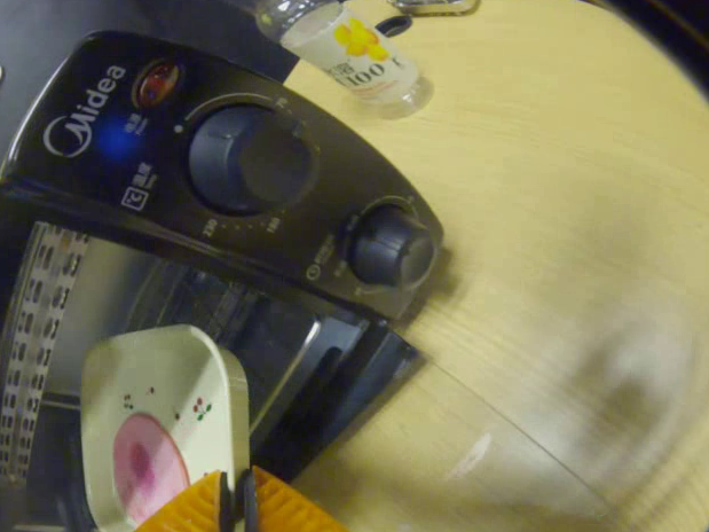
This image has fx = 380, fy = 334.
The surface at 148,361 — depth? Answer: ~6.5 in
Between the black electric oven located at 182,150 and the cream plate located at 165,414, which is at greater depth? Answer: the cream plate
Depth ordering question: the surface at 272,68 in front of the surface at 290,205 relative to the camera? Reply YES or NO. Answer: NO
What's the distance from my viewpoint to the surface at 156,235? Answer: ~3.6 in
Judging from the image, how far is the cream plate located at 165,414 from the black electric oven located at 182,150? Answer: ~5.8 in
